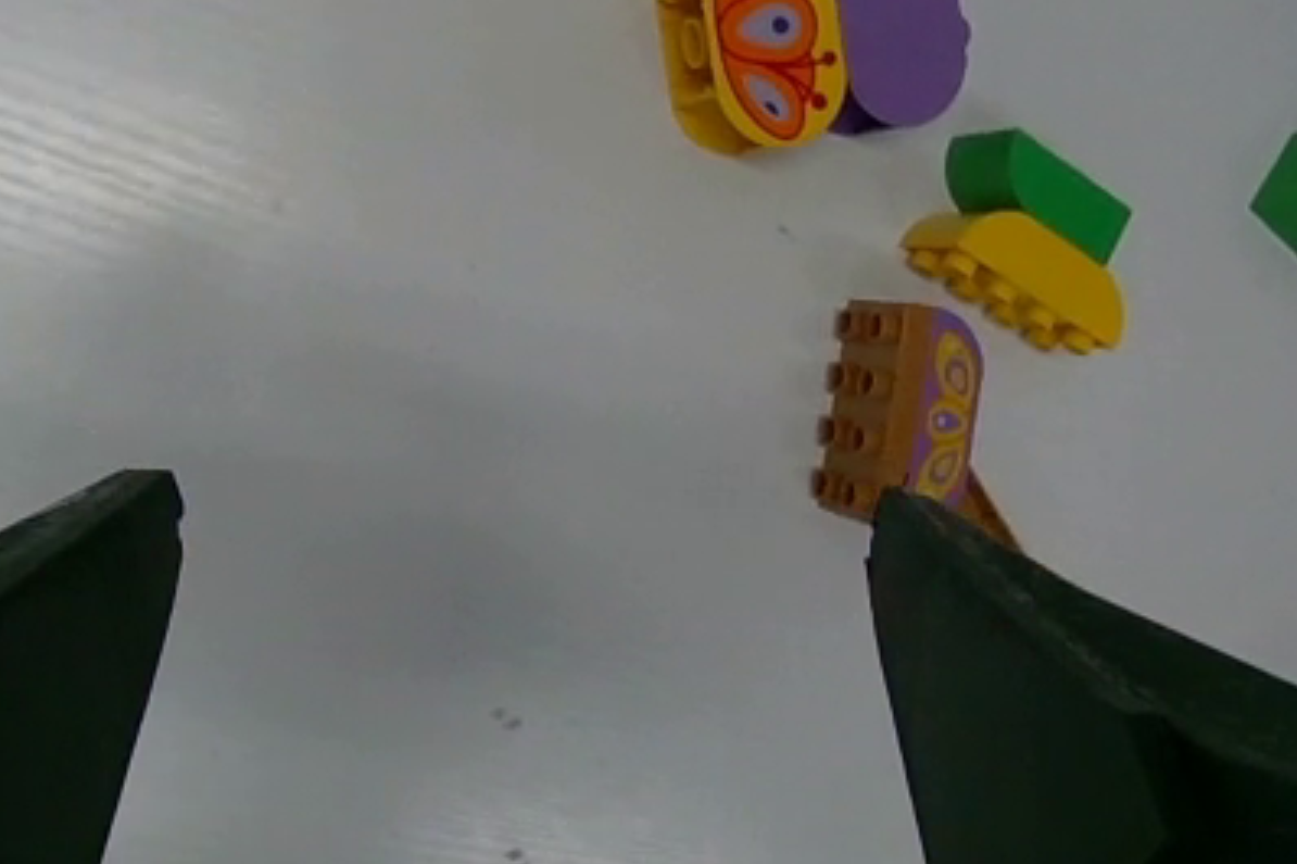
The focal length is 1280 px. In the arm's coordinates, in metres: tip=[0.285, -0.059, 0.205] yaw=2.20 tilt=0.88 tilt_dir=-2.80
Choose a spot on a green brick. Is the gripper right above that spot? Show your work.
Green brick: pixel (1005, 167)
Where the gripper would land: (301, 395)
Error right in the image ≈ 0.192 m
Error up in the image ≈ 0.063 m
Image right, in the arm's axes = (cos(yaw), sin(yaw)) = (cos(2.20), sin(2.20)) = (-0.589, 0.808)
Image up, in the arm's axes = (-sin(yaw), cos(yaw)) = (-0.808, -0.589)
Move = error right · image right + error up · image up = 0.192 · (-0.589, 0.808) + 0.063 · (-0.808, -0.589) = (-0.164, 0.118) m
New position = tip + move = (0.285, -0.059) + (-0.164, 0.118) = (0.121, 0.059) m
Length of the move = √((-0.164)² + 0.118²) = 0.202 m
Lined up (within 0.02 m)? 0.202 ≥ 0.02, so no
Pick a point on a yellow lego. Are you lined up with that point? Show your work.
Yellow lego: pixel (1041, 288)
Where the gripper would land: (301, 395)
Error right in the image ≈ 0.204 m
Error up in the image ≈ 0.029 m
Image right, in the arm's axes = (cos(yaw), sin(yaw)) = (cos(2.20), sin(2.20)) = (-0.589, 0.808)
Image up, in the arm's axes = (-sin(yaw), cos(yaw)) = (-0.808, -0.589)
Move = error right · image right + error up · image up = 0.204 · (-0.589, 0.808) + 0.029 · (-0.808, -0.589) = (-0.144, 0.148) m
New position = tip + move = (0.285, -0.059) + (-0.144, 0.148) = (0.141, 0.089) m
Length of the move = √((-0.144)² + 0.148²) = 0.206 m
Lined up (within 0.02 m)? 0.206 ≥ 0.02, so no
